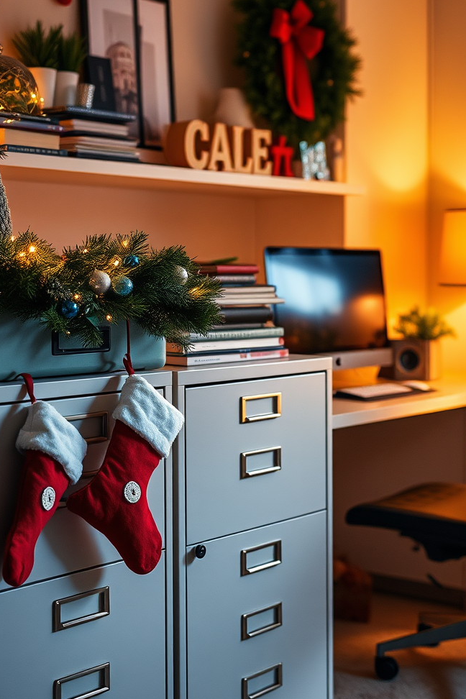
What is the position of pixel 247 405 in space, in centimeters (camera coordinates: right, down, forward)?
(3, 13, 240)

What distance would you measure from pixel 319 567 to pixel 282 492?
259mm

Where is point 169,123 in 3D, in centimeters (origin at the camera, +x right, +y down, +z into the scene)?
(-19, -69, 318)

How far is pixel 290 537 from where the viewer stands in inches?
99.8

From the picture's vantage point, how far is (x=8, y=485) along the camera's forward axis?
1930 mm

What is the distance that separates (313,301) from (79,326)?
141 cm

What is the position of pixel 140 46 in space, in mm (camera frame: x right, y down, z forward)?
(-275, -903, 3099)

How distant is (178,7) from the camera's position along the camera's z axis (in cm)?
324

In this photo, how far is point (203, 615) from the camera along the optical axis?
2.32 metres

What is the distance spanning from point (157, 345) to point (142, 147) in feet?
3.50

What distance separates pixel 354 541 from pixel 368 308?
3.08ft

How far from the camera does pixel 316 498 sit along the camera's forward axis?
2615 millimetres

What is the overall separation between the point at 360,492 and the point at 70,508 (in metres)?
2.09

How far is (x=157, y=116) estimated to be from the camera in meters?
3.15

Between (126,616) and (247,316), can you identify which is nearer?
(126,616)

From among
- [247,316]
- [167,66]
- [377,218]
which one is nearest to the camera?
[247,316]

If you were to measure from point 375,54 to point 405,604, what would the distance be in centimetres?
197

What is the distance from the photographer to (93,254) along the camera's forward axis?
2060mm

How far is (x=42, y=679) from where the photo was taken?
1994mm

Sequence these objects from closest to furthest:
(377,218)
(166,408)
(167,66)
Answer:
(166,408), (167,66), (377,218)

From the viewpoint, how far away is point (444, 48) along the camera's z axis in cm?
402

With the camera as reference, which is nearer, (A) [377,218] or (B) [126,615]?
(B) [126,615]

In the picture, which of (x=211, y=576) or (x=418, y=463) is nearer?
(x=211, y=576)
